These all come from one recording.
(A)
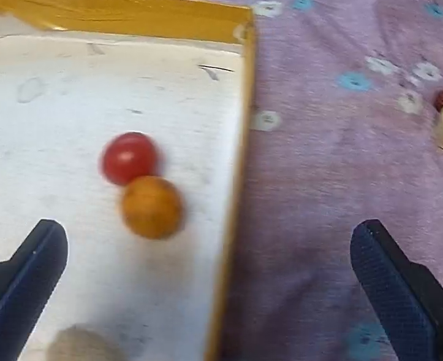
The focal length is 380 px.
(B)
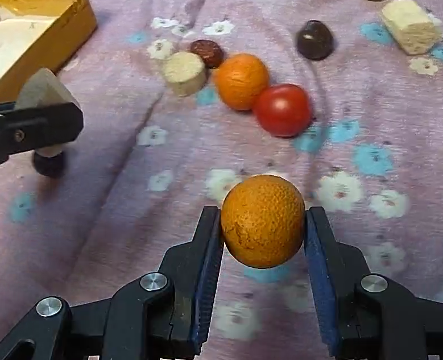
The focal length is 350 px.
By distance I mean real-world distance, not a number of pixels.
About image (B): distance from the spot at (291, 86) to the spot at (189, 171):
7.4cm
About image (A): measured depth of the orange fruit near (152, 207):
17.8cm
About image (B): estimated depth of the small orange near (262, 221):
10.6cm
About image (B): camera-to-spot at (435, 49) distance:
20.1cm
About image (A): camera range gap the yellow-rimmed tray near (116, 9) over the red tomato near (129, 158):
5.1cm
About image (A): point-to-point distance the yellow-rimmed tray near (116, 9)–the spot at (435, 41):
26.3cm
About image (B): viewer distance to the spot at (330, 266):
8.6cm
